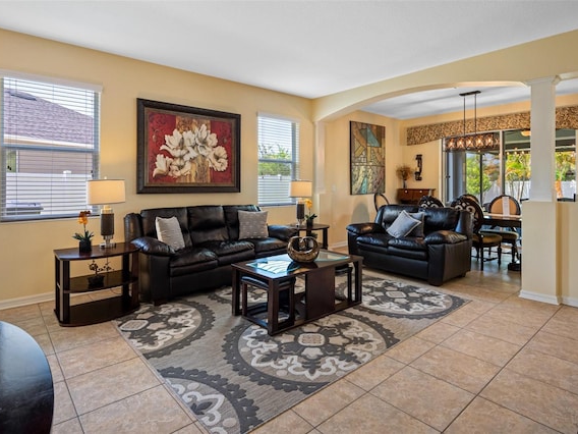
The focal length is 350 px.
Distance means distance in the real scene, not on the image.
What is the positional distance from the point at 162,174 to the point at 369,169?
4399 mm

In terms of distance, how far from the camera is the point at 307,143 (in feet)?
20.8

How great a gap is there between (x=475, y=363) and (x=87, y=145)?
4.39 meters

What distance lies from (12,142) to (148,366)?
283 centimetres

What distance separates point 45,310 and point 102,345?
4.17ft

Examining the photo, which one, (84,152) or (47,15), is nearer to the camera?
(47,15)

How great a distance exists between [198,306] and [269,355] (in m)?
1.33

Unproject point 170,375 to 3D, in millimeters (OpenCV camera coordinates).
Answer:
(-780, 1043, 2327)

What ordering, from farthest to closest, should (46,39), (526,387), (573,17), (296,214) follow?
(296,214) → (46,39) → (573,17) → (526,387)

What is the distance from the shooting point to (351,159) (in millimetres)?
7038

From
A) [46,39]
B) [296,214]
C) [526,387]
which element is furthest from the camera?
[296,214]

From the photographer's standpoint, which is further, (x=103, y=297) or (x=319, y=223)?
(x=319, y=223)

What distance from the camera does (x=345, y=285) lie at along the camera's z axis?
4280 mm

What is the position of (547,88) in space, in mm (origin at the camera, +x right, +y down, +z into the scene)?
(2752, -1368, 3668)

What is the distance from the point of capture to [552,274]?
3683 mm

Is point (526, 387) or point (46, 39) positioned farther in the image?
point (46, 39)

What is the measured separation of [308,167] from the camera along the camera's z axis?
6.36 meters

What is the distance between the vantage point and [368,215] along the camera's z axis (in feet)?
24.6

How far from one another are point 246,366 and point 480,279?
11.8 feet

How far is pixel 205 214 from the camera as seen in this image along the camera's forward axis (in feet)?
15.6

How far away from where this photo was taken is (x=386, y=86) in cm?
507

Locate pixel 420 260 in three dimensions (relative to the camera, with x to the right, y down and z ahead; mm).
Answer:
(1669, 547, 4404)

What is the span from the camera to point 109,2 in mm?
3046
